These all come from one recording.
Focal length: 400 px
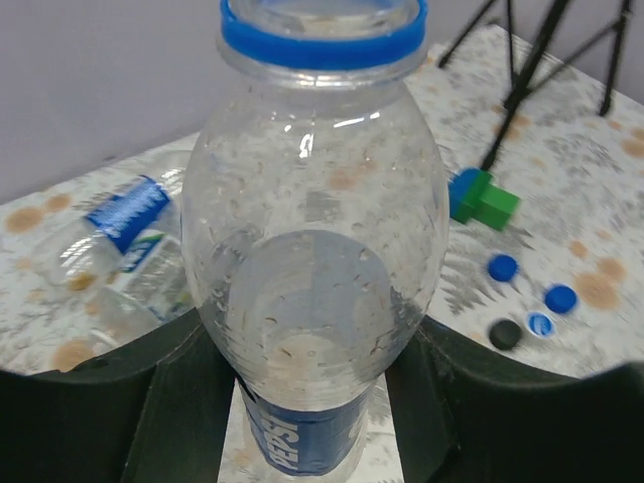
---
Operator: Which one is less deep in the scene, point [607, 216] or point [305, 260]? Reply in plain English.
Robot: Point [305, 260] is closer.
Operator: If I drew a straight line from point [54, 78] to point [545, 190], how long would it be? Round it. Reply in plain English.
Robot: Just about 24 in.
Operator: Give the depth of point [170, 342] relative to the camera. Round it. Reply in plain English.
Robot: Depth: 3 in.
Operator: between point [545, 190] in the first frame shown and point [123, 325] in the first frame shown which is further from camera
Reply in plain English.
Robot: Point [545, 190] in the first frame shown.
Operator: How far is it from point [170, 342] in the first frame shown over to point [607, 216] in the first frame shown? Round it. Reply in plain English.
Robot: 22 in or so.
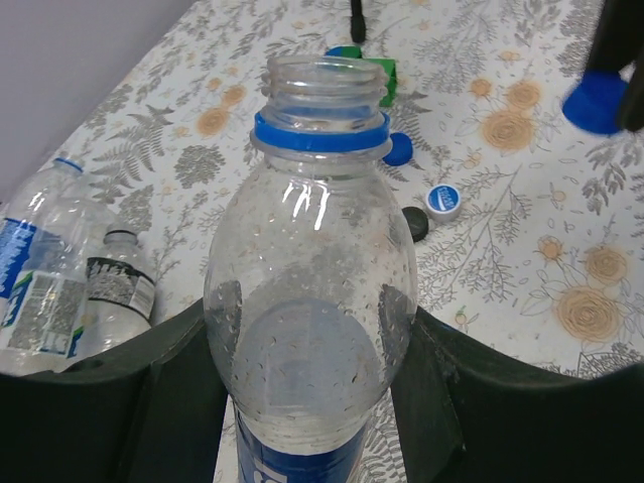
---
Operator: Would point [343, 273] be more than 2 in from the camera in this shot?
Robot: yep
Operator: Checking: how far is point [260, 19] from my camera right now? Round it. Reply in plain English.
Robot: It's 20 in away.
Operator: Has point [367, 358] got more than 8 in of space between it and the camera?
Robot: nope
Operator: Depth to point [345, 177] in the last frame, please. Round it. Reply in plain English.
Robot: Somewhere near 3 in.
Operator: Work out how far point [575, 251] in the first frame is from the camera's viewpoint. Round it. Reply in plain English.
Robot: 18 in or so.
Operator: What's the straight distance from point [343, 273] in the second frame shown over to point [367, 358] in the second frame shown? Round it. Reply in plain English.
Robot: I get 1 in.
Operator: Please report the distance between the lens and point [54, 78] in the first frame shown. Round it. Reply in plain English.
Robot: Maybe 17 in.
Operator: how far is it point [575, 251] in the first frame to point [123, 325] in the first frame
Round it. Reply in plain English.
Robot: About 19 in.
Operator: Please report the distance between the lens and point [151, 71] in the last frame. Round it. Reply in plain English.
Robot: It's roughly 21 in from the lens.
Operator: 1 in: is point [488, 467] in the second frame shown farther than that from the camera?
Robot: yep
